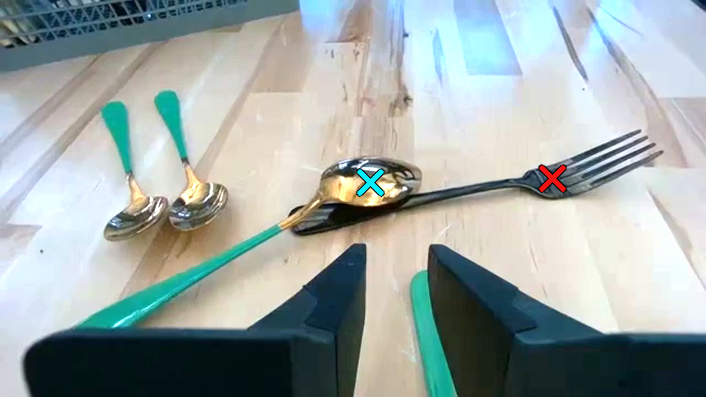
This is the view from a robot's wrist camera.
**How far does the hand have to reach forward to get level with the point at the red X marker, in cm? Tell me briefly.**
10.4 cm from the fingertips.

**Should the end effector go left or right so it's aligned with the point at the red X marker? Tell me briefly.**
Right, as far as I can tell.

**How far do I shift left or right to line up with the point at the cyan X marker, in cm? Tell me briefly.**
It's 0.3 cm to the left.

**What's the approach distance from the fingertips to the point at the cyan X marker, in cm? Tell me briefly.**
It's 9.3 cm.

